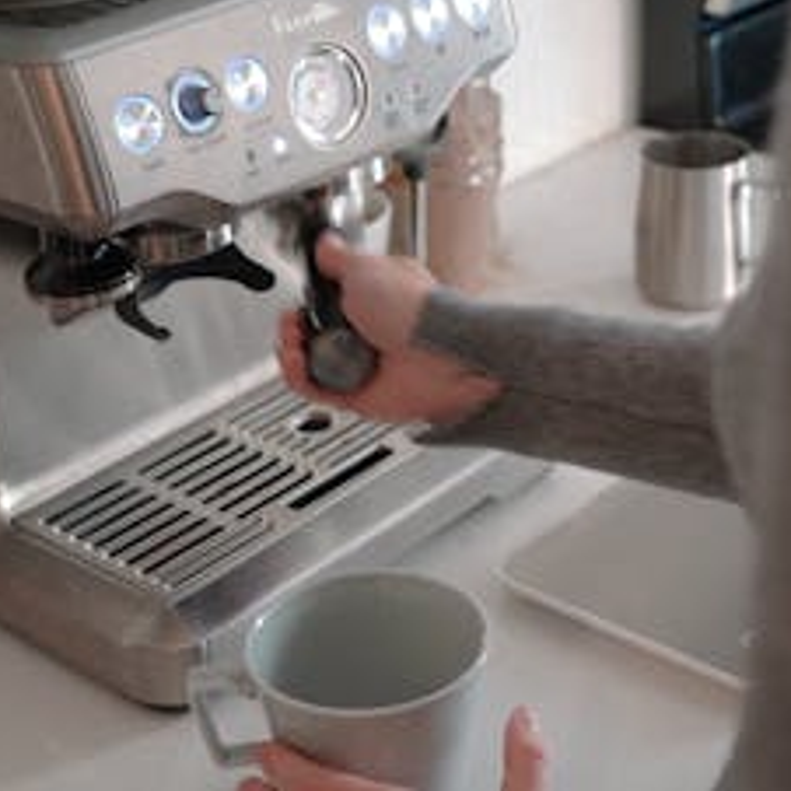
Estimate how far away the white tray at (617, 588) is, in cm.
91.1
